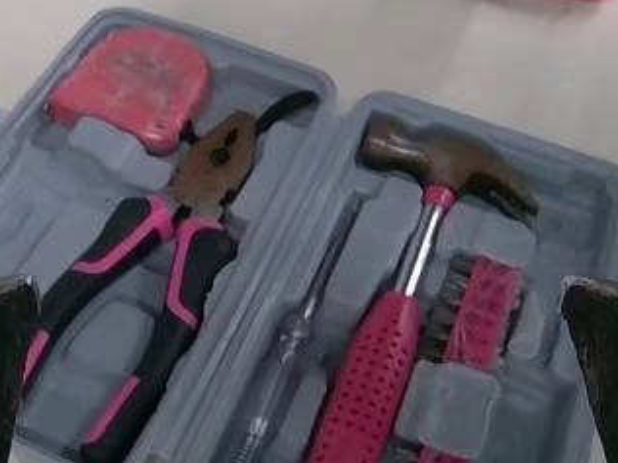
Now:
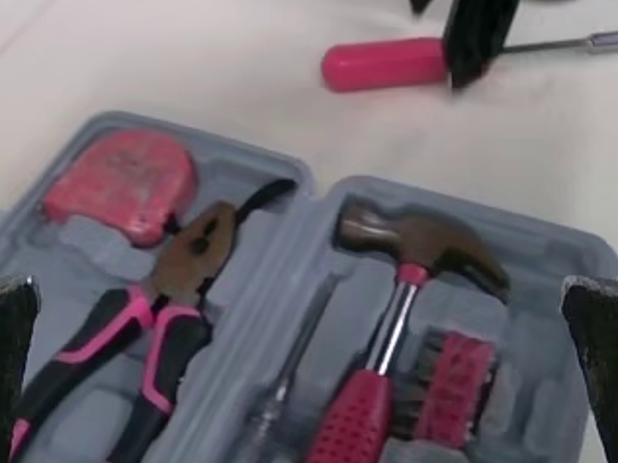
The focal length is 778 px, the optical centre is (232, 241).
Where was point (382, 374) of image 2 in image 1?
[410, 295]
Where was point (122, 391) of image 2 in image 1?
[142, 304]
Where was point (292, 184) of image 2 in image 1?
[314, 97]
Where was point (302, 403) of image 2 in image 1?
[330, 321]
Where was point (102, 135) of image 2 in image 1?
[111, 33]
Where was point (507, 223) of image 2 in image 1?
[534, 149]
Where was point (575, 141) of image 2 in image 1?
[594, 69]
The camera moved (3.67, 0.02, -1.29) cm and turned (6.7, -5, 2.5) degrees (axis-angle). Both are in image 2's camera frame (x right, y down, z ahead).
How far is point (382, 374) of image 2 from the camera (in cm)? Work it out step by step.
Match in image 1: (410, 295)
Lens distortion: small
Without the rotation = (410, 295) rotated by (-6.7, 5, -2.5) degrees = (491, 380)
Parallax in x = 491 - 382 = 109 px
Pixels from centre = 491 - 232 = 259 px
Depth = (focal length * move right - pixels from centre * move ahead) / parallax = (778 * 3.67 - 259 * (-1.29)) / 109 = (2855.26 - (-334.11)) / 109 = 3189.37 / 109 = 29.3 cm
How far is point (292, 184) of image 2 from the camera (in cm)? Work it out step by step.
Match in image 1: (314, 97)
Lens distortion: small
Without the rotation = (314, 97) rotated by (-6.7, 5, -2.5) degrees = (377, 183)
Parallax in x = 377 - 292 = 85 px
Pixels from centre = 377 - 232 = 145 px
Depth = (focal length * move right - pixels from centre * move ahead) / parallax = (778 * 3.67 - 145 * (-1.29)) / 85 = (2855.26 - (-187.05)) / 85 = 3042.31 / 85 = 35.8 cm
